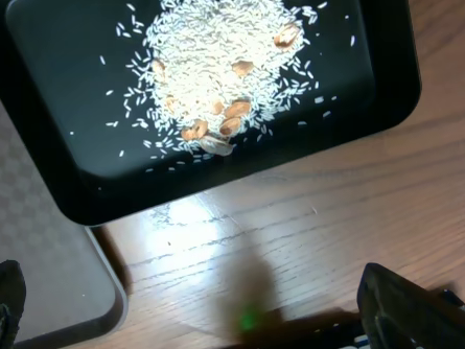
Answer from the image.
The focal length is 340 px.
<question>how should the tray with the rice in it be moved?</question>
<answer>keep it level and go slowly</answer>
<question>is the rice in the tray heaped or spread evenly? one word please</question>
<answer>heaped</answer>
<question>Is the black tray @ x=44, y=44 left or right of the robot hand?</question>
<answer>left</answer>
<question>From where this photo was taken, how far away is the black tray @ x=44, y=44?</question>
<answer>25.7 cm</answer>
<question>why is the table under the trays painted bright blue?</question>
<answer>the table isn't blue, it's a brown wood-grain surface.</answer>
